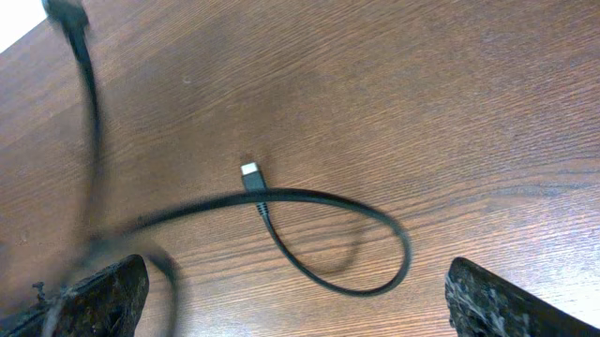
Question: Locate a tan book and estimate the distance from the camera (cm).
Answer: no tan book in view

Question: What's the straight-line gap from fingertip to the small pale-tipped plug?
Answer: 22.4 centimeters

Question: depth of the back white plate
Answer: can't see any back white plate

